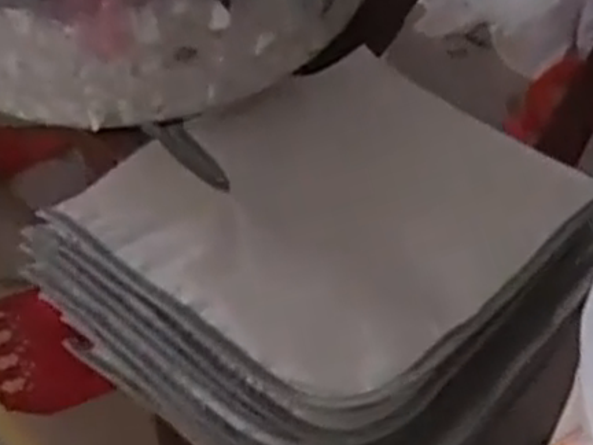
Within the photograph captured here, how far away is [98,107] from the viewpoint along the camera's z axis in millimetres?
632

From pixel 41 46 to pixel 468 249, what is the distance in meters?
0.294

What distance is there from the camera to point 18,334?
109.9 centimetres

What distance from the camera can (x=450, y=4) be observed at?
4.355 ft

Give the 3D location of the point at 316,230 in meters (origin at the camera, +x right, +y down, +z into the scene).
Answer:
(0.013, 0.005, 0.640)

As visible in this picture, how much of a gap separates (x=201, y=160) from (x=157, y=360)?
14.9 centimetres

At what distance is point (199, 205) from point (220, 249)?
1.81 inches

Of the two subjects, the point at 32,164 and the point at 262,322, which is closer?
the point at 262,322

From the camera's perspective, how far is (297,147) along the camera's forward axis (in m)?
0.673

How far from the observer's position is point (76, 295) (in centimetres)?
62.9

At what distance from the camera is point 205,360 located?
561 millimetres

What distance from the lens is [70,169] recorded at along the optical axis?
3.919 feet

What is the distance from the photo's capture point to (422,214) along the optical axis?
0.639 metres

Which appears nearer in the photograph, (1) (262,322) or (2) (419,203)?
(1) (262,322)

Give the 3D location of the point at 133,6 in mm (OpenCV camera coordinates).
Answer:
(-91, -122, 541)

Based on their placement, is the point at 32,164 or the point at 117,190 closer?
the point at 117,190

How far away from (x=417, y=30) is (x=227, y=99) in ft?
2.191

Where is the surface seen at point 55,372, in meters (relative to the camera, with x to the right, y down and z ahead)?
(-0.266, 0.166, 1.078)

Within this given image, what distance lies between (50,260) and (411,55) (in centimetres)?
76.3

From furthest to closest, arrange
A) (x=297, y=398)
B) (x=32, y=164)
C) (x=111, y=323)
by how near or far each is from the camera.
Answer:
(x=32, y=164) > (x=111, y=323) > (x=297, y=398)

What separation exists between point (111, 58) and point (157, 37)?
3.1cm

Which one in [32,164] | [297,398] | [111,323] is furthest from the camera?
[32,164]

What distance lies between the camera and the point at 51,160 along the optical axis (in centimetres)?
117.5
